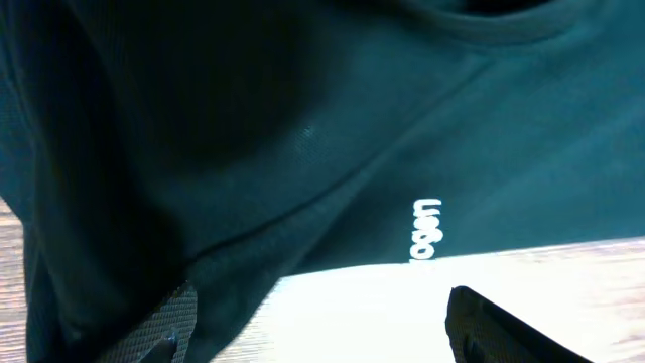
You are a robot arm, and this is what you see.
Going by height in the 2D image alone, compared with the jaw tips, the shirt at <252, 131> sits higher.
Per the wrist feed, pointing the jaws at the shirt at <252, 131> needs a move up.
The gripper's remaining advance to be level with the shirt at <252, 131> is 1.8 in.
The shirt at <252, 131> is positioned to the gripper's left.
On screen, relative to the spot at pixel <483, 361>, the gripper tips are higher.
